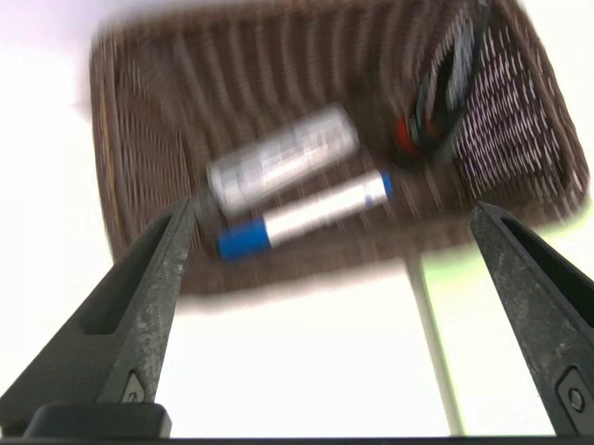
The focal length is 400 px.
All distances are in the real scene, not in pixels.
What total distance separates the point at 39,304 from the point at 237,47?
0.848 feet

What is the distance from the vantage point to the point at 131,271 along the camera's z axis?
9.0 cm

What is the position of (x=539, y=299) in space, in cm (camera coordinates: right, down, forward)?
(5.4, 1.7, 8.7)

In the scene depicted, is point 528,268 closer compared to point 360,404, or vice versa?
point 528,268

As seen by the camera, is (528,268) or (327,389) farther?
(327,389)

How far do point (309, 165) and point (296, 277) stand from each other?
0.142 metres

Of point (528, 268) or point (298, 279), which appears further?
point (298, 279)

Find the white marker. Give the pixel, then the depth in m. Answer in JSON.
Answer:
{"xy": [306, 215], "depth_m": 0.336}

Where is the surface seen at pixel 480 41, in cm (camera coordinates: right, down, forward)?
(13.8, -13.6, 29.8)

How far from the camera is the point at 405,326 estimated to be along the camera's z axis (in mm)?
321

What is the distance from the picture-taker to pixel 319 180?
0.347 meters

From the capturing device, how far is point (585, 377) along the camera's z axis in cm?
7.3

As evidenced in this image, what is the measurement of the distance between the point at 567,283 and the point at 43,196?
38.5 centimetres

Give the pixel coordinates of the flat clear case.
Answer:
(283, 159)

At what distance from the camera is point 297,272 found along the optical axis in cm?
23.5

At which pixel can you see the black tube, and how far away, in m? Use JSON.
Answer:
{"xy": [443, 81], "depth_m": 0.315}

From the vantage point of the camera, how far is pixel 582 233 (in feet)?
1.128

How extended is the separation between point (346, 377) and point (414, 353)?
5.8 cm

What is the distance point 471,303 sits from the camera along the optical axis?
32.5 cm

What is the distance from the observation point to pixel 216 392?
0.303 m
